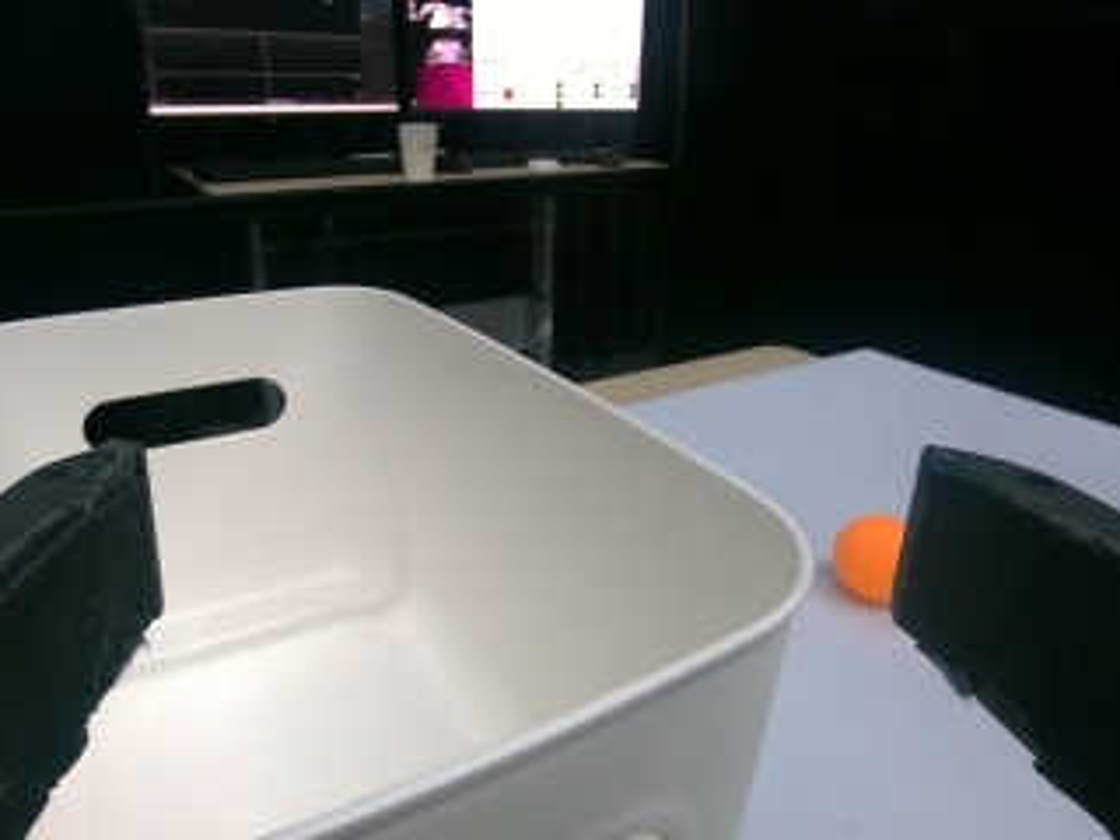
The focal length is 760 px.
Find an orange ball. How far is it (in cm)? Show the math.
Location: (869, 544)
Opposite edges: (857, 596), (873, 517)
Size in the image = √((873 − 857)² + (596 − 517)²) = 81 px
Real size ≈ 3.9 cm
Distance from the camera = focal length × real size ÷ size in the image = 760 × 3.9 ÷ 81 = 36.6 cm
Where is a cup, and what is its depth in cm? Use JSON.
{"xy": [414, 131], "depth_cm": 157.3}
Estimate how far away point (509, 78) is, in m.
1.784
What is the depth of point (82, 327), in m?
0.299
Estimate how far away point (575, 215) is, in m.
2.349
